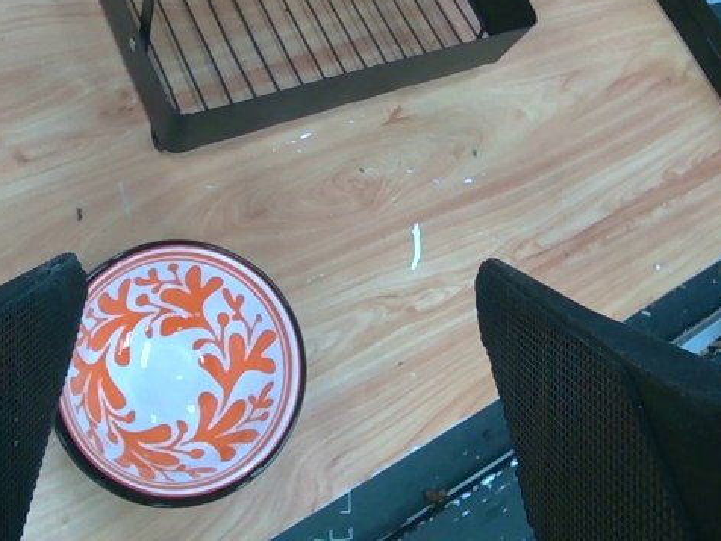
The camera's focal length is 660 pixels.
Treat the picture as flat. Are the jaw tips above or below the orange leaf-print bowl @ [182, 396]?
In the picture, the jaw tips are above the orange leaf-print bowl @ [182, 396].
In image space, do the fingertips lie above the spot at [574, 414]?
Yes.
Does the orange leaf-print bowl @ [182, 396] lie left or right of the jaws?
Left, judging by the image.
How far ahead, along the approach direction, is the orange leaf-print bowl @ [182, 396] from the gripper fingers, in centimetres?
5.2 cm in the pointing direction.
